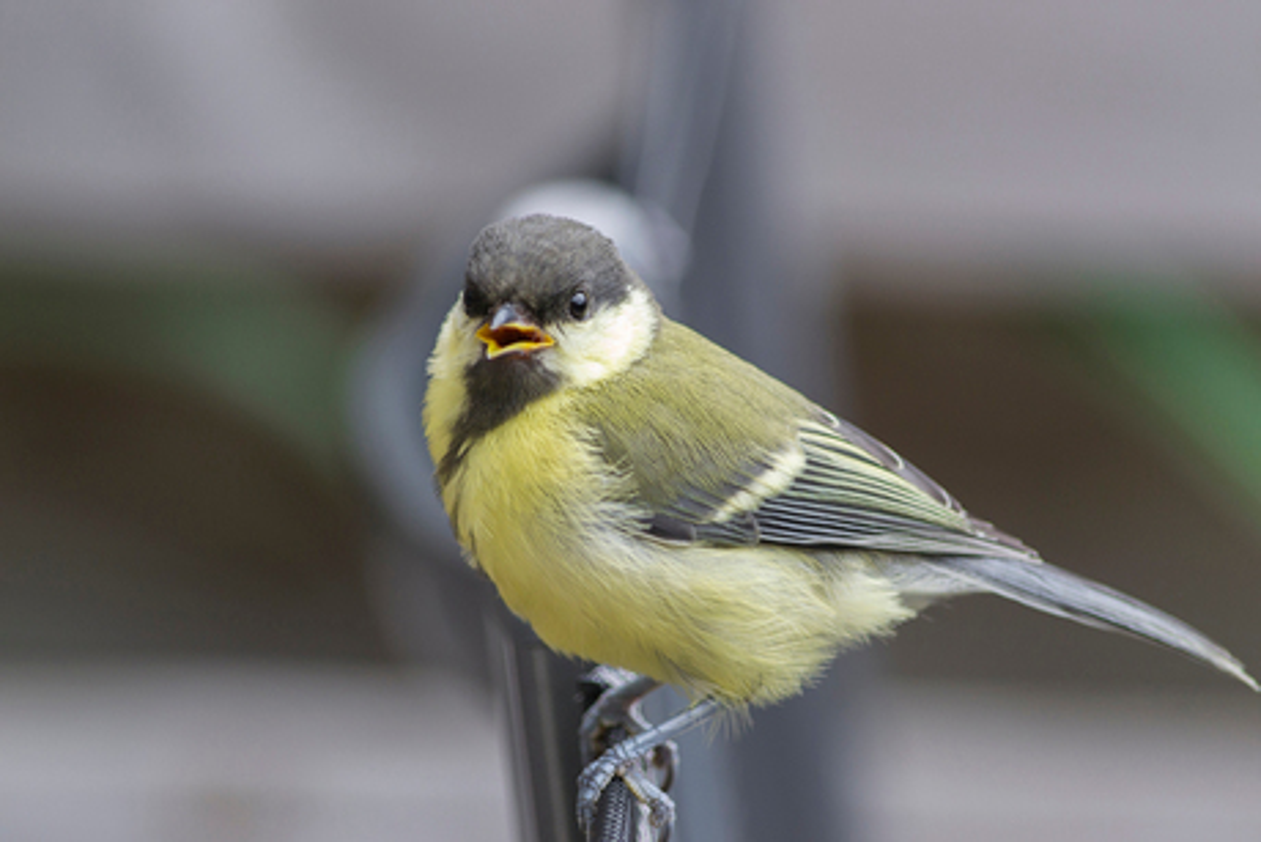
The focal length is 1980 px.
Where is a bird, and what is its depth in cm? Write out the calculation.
Position in the image: (694, 495)
Edges: (431, 363), (1254, 684)
Size in pixels = √((1254 - 431)² + (684 - 363)²) = 883 px
True size ≈ 11.8 cm
Distance = focal length × true size / size in pixels = 1980 × 11.8 / 883 = 26.5 cm
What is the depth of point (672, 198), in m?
0.28
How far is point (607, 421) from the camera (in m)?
0.26
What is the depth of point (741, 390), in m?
0.27
